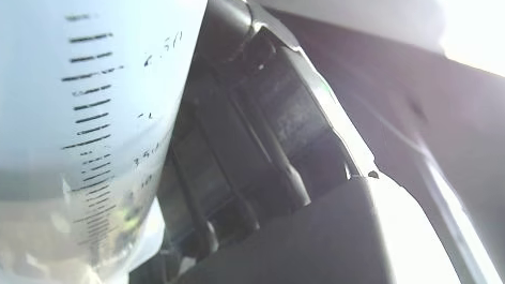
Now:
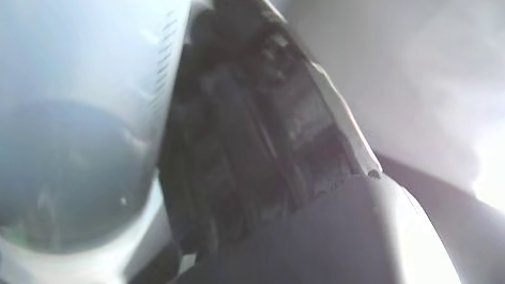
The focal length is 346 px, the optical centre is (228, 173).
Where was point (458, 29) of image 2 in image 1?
out of view
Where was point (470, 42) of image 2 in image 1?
out of view
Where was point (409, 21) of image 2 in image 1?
out of view
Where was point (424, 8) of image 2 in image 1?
out of view
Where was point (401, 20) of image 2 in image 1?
out of view
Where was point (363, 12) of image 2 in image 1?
out of view
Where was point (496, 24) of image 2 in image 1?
out of view
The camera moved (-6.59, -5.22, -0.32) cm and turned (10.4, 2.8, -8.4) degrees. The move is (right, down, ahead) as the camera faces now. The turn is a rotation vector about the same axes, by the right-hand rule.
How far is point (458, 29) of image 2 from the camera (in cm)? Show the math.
Match in image 1: out of view, so can't triangulate
Estimated depth ≈ 30.4 cm
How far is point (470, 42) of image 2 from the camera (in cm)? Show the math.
Match in image 1: out of view, so can't triangulate
Estimated depth ≈ 30.8 cm
